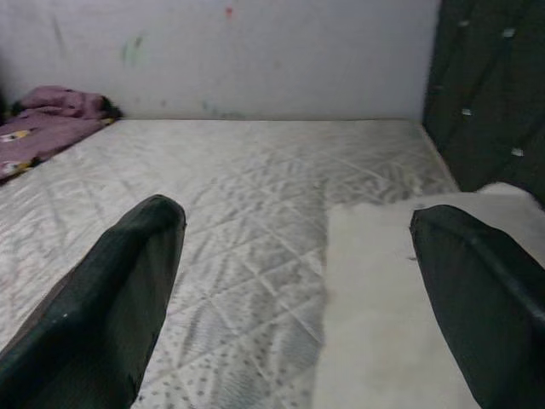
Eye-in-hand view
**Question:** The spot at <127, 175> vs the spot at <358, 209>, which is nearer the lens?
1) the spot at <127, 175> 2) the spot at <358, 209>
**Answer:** 2

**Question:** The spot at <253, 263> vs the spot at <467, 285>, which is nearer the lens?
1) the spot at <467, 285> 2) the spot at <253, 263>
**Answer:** 1

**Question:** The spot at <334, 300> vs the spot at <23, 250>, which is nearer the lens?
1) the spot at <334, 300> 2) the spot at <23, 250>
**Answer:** 1

